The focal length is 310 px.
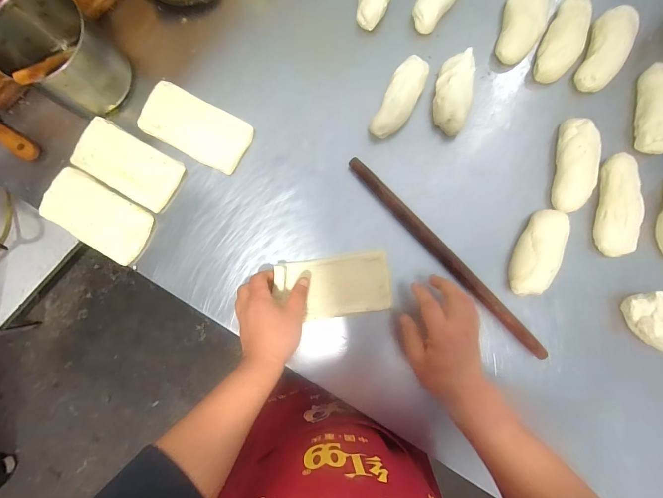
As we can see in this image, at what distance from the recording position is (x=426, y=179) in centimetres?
50.9

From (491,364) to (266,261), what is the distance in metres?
0.372

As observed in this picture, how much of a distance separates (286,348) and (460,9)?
57.2 centimetres

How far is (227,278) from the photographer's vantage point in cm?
49.4

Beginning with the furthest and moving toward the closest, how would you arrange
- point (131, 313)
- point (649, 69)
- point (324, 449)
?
point (131, 313)
point (649, 69)
point (324, 449)

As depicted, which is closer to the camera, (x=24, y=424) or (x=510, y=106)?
(x=510, y=106)

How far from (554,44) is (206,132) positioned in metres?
0.550

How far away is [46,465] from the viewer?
1.272 metres

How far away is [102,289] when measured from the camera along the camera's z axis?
4.386 feet

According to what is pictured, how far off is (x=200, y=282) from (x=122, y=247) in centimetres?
14.0

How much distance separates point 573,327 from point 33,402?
6.245ft

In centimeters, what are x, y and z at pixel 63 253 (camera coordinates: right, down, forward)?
(-104.7, 1.6, 121.6)

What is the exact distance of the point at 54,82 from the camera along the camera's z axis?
431mm

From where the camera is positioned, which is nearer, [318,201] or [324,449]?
[324,449]

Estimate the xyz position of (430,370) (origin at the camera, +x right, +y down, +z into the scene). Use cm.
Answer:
(11.6, 14.2, 36.6)

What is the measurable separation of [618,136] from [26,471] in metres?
2.136

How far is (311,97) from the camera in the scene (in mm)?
503

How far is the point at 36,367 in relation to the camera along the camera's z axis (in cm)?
135.0

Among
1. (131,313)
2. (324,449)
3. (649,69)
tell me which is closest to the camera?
(324,449)

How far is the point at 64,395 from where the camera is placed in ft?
4.317

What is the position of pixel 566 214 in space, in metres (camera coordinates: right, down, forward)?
(0.343, -0.051, 0.456)

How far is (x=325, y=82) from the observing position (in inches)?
19.88
